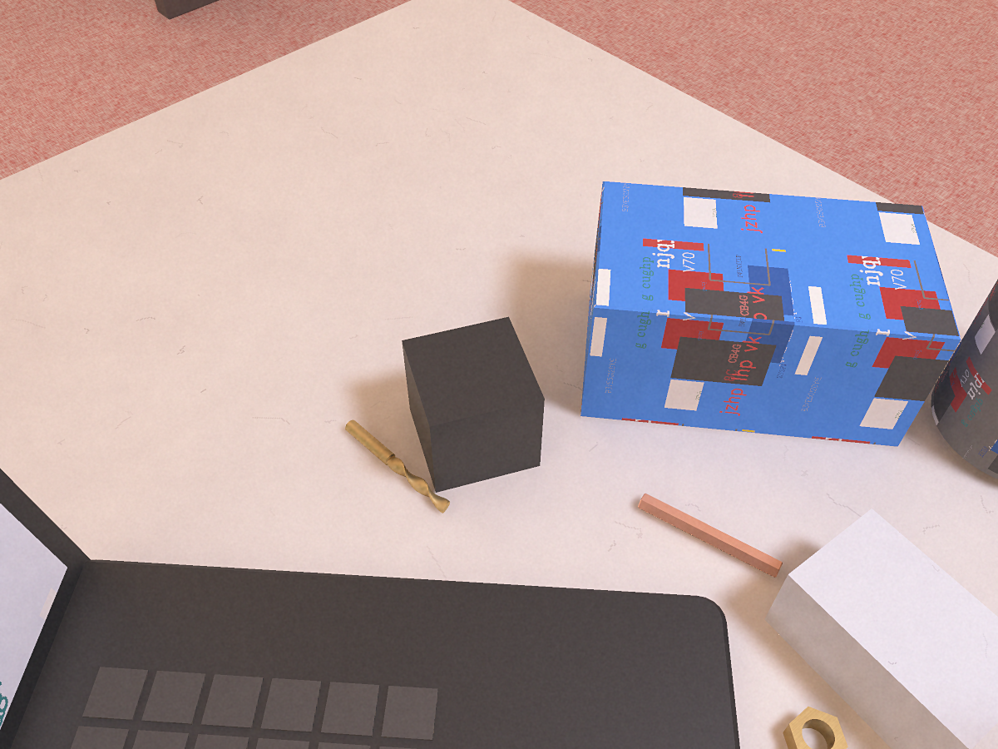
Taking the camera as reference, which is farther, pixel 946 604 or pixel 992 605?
pixel 992 605

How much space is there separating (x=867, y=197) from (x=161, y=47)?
1.62m

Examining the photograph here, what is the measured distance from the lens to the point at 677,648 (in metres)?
0.30

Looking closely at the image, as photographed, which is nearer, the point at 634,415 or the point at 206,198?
the point at 634,415

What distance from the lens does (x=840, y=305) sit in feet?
1.07

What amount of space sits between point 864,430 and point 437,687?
0.20 metres

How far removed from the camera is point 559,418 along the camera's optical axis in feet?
1.23

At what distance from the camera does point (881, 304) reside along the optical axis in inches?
12.83

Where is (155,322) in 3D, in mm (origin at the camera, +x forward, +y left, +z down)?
(410, 158, -24)

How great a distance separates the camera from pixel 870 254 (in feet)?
1.13

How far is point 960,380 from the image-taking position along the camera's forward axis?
0.35m

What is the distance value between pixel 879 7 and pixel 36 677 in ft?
6.59

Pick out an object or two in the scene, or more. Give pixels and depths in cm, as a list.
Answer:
- box (764, 313): 32.3 cm

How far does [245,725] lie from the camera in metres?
0.28

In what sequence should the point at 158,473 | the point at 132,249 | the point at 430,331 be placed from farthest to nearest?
the point at 132,249 > the point at 430,331 > the point at 158,473

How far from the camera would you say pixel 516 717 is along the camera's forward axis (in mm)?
283

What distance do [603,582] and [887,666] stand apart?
9.8 centimetres

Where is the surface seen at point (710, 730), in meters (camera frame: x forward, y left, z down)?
(0.281, -0.066, 0.112)
